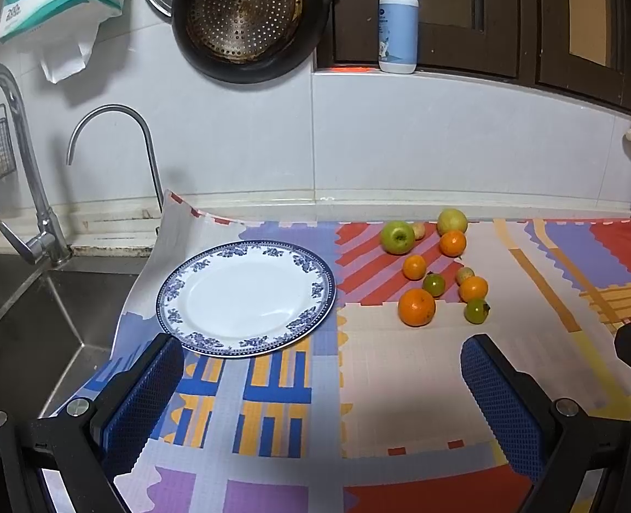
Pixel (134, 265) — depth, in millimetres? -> Around 498 millimetres.
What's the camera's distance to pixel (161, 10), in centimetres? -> Around 36.5 centimetres.
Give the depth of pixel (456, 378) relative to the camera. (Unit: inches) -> Around 11.3 inches.
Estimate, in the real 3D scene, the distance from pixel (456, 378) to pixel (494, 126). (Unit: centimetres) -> Around 39.7 centimetres.
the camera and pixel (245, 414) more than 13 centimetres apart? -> Yes.
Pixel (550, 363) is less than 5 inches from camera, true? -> No.
